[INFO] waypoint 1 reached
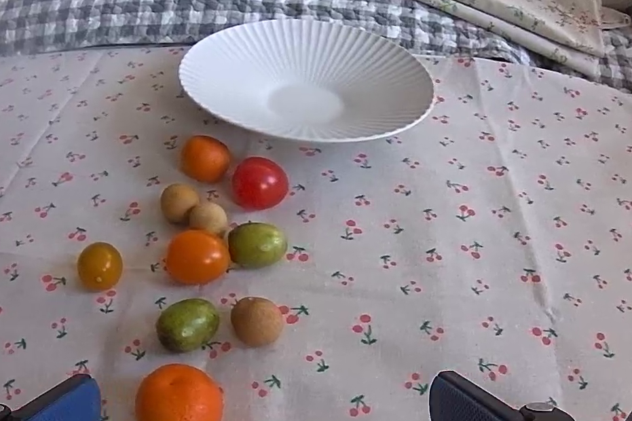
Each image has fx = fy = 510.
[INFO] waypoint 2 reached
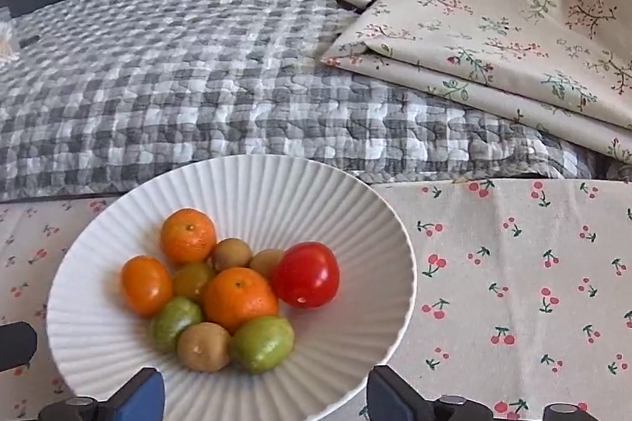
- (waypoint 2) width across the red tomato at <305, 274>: 0.039 m.
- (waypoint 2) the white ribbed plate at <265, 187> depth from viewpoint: 0.351 m.
